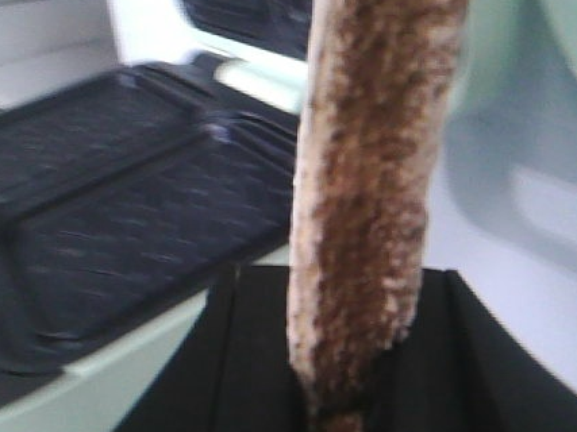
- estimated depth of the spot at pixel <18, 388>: 7.7 in.
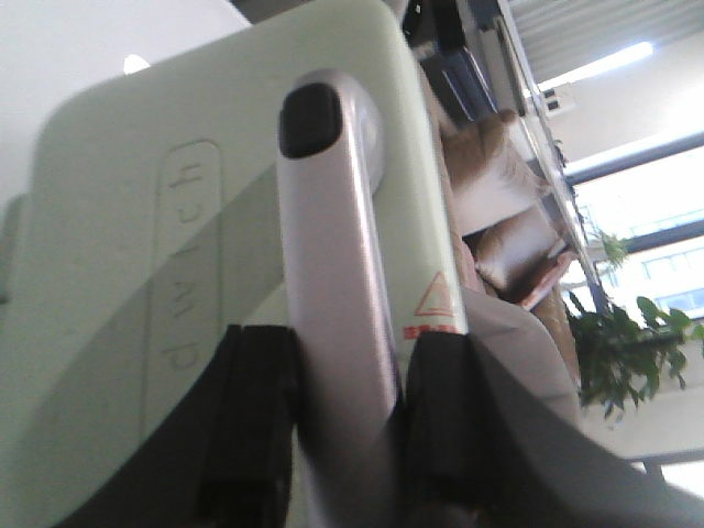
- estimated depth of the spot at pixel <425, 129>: 6.4 in.
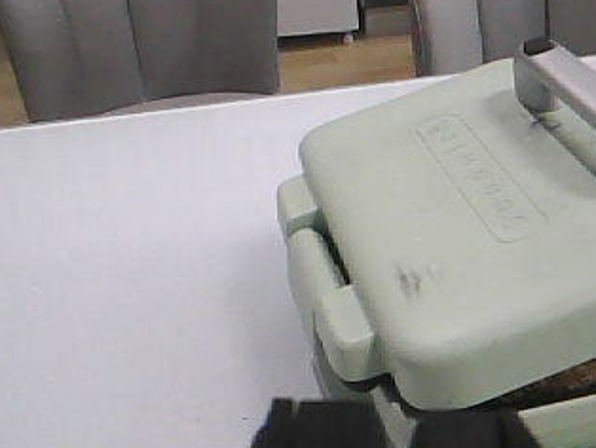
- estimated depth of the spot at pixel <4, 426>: 20.7 in.
